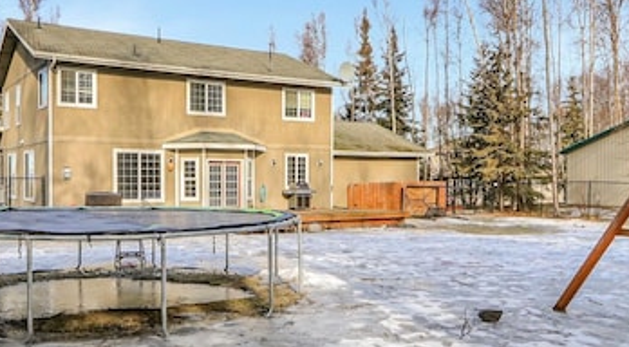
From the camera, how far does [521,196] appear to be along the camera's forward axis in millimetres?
25256

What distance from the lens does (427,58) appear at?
38965 mm

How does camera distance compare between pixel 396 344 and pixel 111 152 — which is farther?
pixel 111 152

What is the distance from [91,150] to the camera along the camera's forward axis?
17102 mm

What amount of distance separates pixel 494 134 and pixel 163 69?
14.2 m

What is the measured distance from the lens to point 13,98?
2012cm

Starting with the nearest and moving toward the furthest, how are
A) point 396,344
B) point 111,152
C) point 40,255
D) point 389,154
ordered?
1. point 396,344
2. point 40,255
3. point 111,152
4. point 389,154

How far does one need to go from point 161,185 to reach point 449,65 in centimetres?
2446

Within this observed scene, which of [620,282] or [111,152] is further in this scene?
[111,152]

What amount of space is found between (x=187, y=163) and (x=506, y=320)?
43.8 feet

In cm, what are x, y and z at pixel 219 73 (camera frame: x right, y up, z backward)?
(-296, 313, -1903)

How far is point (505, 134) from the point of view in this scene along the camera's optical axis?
2590cm

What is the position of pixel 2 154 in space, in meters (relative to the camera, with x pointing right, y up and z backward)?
(-11.36, 0.71, -22.26)

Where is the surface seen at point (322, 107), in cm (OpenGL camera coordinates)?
(28, 233, -2156)

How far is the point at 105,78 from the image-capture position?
17.4 meters

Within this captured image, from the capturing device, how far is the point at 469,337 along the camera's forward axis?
5.92 metres

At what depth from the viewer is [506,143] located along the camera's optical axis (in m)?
25.3

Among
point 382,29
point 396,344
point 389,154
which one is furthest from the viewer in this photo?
point 382,29

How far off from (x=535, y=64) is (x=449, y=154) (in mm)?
8005

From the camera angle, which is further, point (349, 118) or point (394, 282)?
point (349, 118)

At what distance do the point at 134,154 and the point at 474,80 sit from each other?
1675 centimetres

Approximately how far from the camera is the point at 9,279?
871cm

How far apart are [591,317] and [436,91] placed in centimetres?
3459
